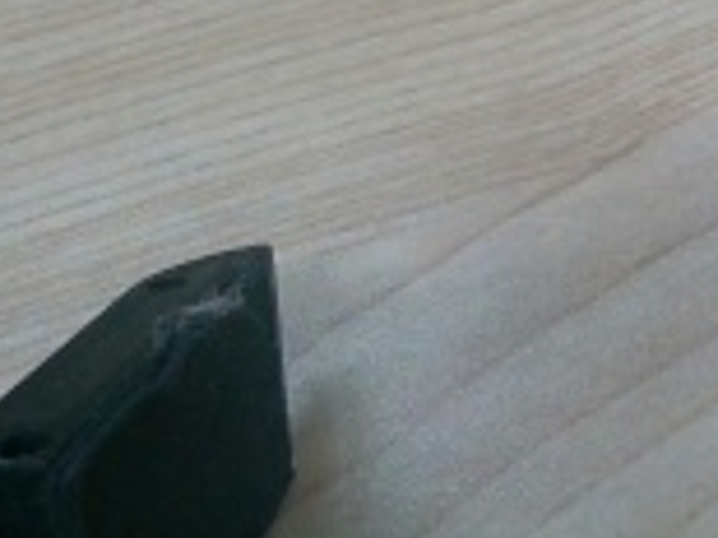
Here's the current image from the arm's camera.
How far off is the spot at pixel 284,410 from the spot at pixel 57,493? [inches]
1.3 inches
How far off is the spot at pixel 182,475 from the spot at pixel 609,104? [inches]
2.7 inches
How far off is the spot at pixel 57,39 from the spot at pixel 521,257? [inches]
2.6 inches
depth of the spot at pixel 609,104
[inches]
4.6 inches
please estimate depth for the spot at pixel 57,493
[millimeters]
67 millimeters
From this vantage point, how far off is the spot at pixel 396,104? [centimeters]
12.4 centimeters
